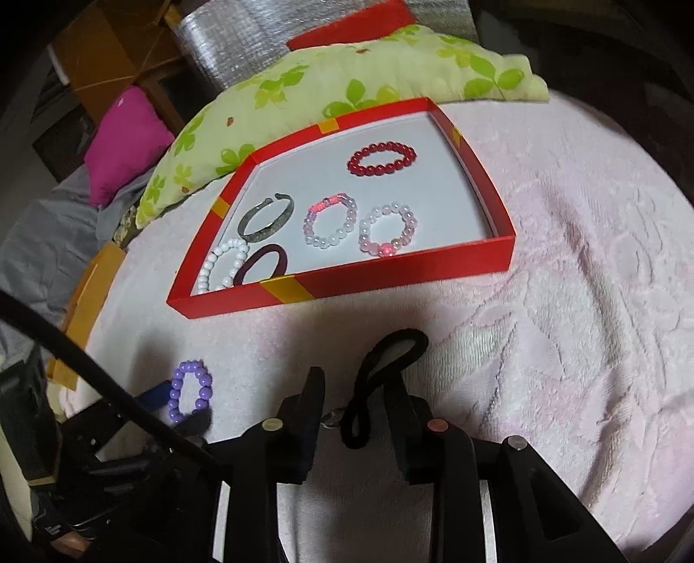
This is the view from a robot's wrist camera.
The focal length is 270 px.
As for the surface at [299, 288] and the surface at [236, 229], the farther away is the surface at [236, 229].
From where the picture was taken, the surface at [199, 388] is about 17.5 cm away.
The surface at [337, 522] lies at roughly 10.3 cm from the camera.
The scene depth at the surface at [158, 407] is 16.7 cm.
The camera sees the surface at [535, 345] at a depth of 11.3 cm.
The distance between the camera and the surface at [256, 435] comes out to 7.4 cm.
